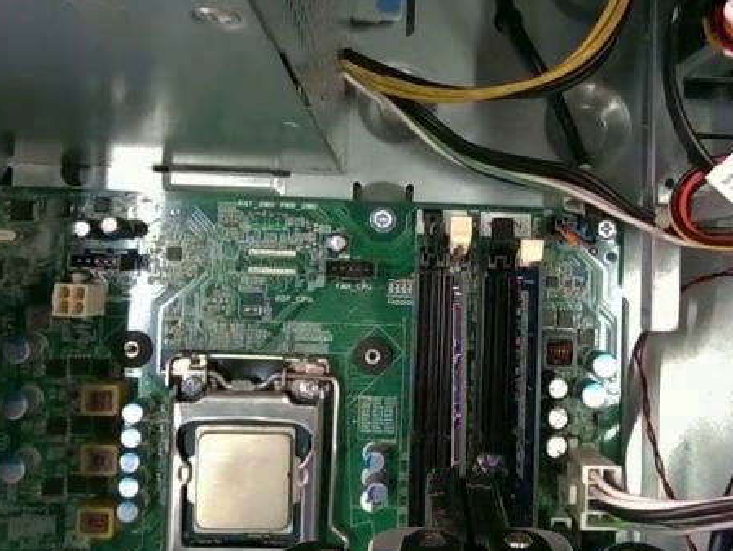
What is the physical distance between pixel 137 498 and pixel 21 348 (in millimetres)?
57

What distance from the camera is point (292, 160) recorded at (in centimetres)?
19.0

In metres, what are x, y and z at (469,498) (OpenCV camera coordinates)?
(0.021, 0.044, 0.128)

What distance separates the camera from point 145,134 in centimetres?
16.0

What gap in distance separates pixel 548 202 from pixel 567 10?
0.227ft

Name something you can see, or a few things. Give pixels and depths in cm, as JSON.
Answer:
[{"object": "green board", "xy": [264, 266], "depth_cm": 20.8}, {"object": "silver socket", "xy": [248, 480], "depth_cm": 20.3}]

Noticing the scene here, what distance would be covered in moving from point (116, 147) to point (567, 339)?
0.14m

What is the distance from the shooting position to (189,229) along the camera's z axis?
0.21 metres

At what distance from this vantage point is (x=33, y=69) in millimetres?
107

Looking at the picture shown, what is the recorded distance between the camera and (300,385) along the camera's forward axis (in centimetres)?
20.6

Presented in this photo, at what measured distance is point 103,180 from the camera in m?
0.22

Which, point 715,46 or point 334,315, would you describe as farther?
point 334,315

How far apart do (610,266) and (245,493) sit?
135 mm

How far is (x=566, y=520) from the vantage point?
7.67 inches

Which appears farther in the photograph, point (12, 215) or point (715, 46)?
point (12, 215)

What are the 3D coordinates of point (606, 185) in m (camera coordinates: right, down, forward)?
(0.082, -0.031, 0.214)

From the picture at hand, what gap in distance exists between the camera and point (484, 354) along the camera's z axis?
0.651 ft
